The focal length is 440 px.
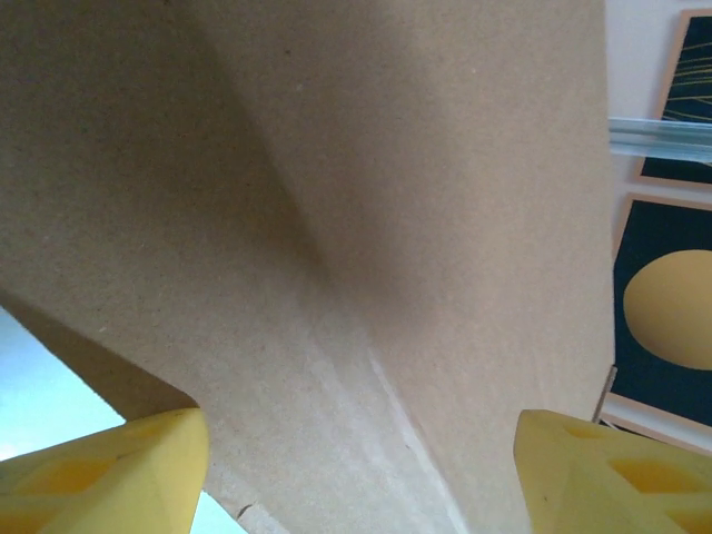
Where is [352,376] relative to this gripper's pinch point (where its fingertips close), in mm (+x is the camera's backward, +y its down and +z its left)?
(-31, -4, 2)

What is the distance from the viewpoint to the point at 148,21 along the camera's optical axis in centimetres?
7.0

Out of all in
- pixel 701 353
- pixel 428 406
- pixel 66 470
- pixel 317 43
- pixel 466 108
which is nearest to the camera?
pixel 66 470

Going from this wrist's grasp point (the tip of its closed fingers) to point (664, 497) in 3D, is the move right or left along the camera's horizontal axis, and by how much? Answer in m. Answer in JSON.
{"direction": "right", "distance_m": 0.041}

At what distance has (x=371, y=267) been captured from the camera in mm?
119

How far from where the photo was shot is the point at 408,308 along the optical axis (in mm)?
134

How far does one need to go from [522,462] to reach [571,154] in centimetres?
14.0

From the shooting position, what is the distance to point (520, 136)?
15.4 centimetres

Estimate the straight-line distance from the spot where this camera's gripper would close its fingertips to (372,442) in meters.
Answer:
0.05

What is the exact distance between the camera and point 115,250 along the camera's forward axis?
0.245 feet

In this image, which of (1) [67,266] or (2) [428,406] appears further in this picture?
(2) [428,406]

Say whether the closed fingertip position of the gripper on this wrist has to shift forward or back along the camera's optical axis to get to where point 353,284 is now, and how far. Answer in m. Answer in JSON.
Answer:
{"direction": "forward", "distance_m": 0.022}

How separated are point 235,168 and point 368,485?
111mm

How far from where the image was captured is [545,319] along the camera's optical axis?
0.21 metres

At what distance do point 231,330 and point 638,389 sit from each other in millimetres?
716

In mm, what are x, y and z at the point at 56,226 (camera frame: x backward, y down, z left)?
(-68, -7, 47)

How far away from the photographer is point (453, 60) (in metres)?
0.12

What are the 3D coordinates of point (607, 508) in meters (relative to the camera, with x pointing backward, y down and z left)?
(-0.062, 0.034, -0.036)

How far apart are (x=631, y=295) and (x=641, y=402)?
0.520 ft

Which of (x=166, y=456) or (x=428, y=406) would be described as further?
(x=428, y=406)

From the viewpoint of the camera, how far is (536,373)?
0.705 ft

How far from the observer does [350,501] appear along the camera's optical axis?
0.456ft

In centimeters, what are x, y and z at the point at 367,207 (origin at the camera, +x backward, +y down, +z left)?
(-11.3, -1.6, -0.4)

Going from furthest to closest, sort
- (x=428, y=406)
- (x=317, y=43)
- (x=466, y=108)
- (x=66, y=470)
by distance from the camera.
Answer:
(x=428, y=406)
(x=466, y=108)
(x=317, y=43)
(x=66, y=470)

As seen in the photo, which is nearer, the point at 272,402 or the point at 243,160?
the point at 243,160

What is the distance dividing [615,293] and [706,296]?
0.378 ft
